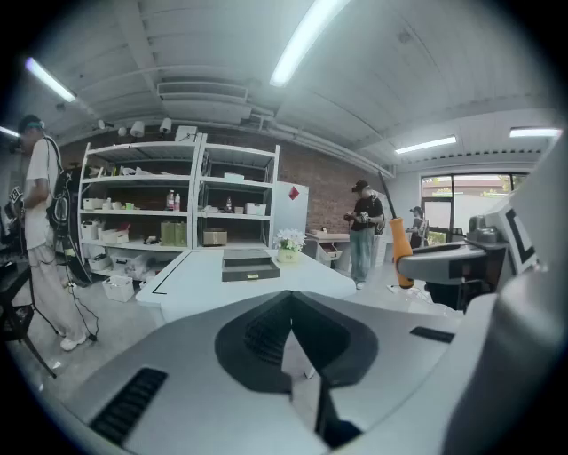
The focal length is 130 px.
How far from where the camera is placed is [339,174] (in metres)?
2.908

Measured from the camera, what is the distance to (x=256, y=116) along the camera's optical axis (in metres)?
1.828

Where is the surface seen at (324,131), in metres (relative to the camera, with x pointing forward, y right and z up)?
(2.421, 0.820, 2.013)

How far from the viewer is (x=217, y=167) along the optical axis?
1.946 m

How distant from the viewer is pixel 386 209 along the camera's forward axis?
3.341 metres

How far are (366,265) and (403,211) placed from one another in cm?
282.9

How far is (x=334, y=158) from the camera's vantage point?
281.9 cm

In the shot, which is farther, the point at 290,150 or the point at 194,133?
the point at 290,150

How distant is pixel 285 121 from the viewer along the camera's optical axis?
217.8 centimetres

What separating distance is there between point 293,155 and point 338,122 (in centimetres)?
110.1

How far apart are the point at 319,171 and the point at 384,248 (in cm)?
249.0

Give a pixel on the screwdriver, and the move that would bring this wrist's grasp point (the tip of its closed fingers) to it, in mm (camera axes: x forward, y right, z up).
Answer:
(401, 253), offset (25, 137, 20)

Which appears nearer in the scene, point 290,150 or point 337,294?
point 337,294

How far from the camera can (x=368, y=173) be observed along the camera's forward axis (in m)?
3.328

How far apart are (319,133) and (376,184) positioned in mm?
2386

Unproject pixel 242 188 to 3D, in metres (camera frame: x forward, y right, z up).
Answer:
(1.949, -0.652, 0.587)

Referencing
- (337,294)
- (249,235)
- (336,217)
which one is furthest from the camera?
(336,217)

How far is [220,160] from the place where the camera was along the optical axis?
6.062 feet
